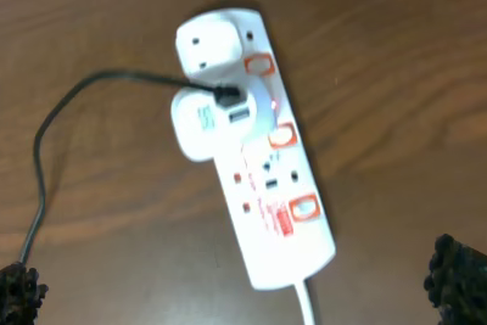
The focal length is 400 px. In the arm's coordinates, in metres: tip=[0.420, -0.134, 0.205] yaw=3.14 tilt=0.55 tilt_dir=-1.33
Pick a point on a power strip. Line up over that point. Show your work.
Power strip: at (242, 134)
Where the gripper would land: (258, 215)
Error right in the image ~ -0.008 m
Error up in the image ~ 0.056 m
Image right, in the arm's axes = (cos(yaw), sin(yaw)) = (cos(3.14), sin(3.14)) = (-1.000, 0.002)
Image up, in the arm's axes = (-sin(yaw), cos(yaw)) = (-0.002, -1.000)
Move = error right * image right + error up * image up = -0.008 * (-1.000, 0.002) + 0.056 * (-0.002, -1.000) = (0.008, -0.056) m
New position = tip + move = (0.420, -0.134) + (0.008, -0.056) = (0.428, -0.190) m
Length of the move = sqrt(0.008**2 + (-0.056)**2) = 0.057 m
Lined up before moving (within 0.02 m)? 0.057 >= 0.02, so no
